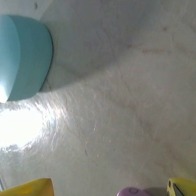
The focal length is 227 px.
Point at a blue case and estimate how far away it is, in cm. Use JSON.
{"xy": [19, 57], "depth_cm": 12.7}
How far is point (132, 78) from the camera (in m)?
0.102
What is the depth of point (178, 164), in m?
0.092
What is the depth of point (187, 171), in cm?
9.0
